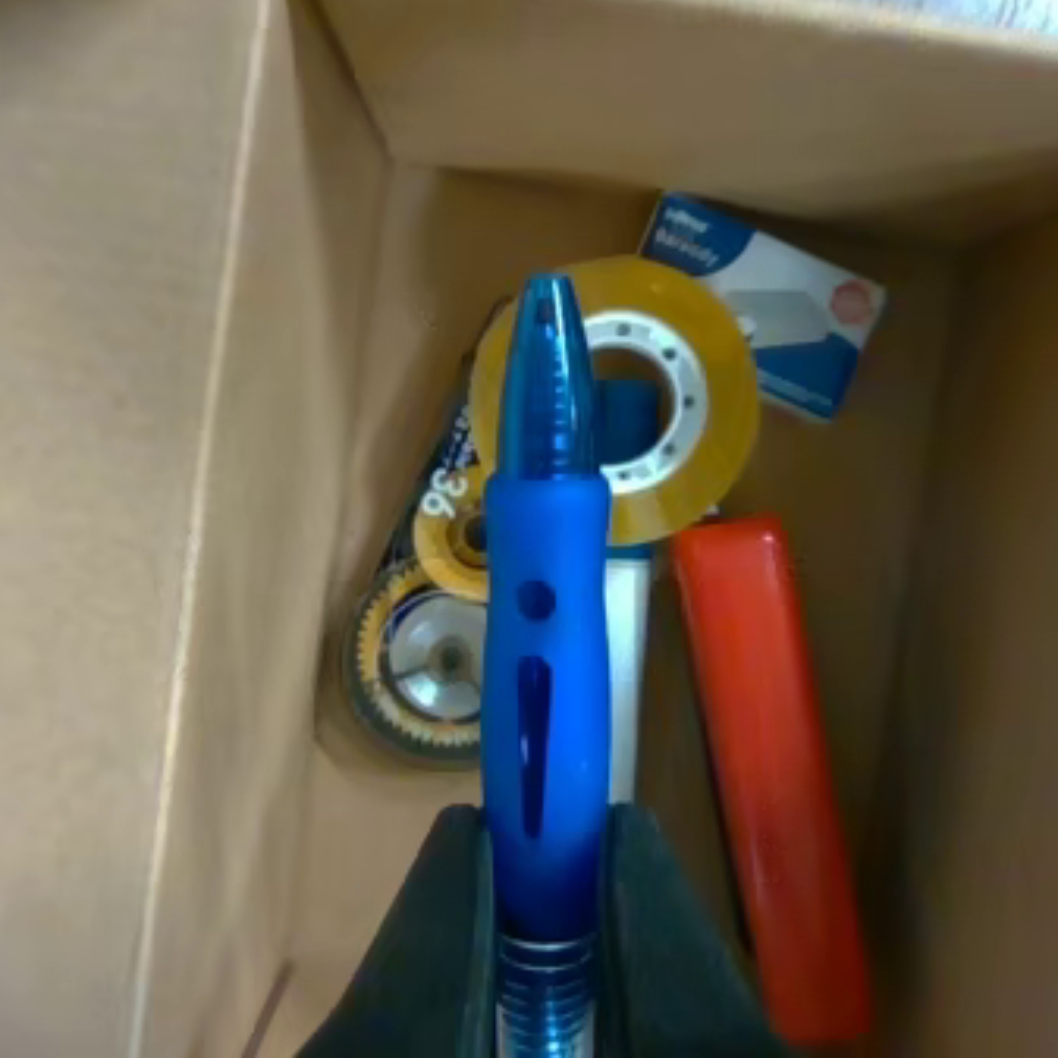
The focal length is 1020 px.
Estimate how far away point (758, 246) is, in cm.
20.9
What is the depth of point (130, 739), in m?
0.131
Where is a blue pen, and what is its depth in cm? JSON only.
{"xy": [544, 711], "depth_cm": 8.4}
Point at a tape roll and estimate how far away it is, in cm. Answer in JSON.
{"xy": [447, 529], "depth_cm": 21.2}
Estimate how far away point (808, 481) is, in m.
0.229
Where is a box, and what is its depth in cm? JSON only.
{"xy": [70, 205], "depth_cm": 12.9}
